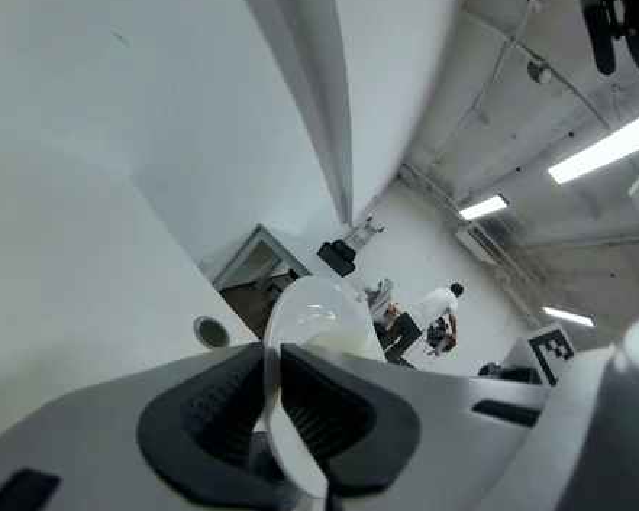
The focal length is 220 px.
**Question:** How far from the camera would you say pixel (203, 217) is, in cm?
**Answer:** 86.1 cm

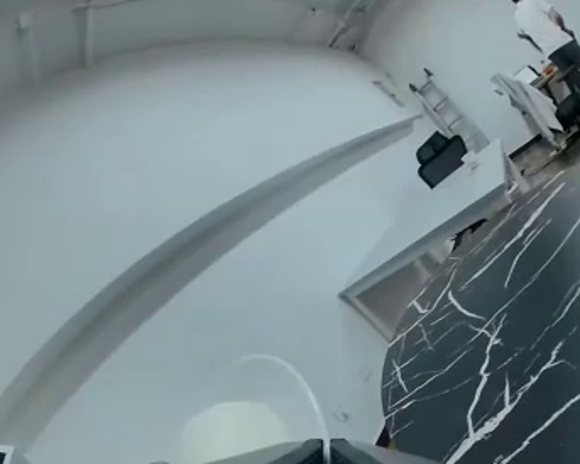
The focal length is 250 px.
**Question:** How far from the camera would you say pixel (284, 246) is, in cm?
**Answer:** 145.3 cm

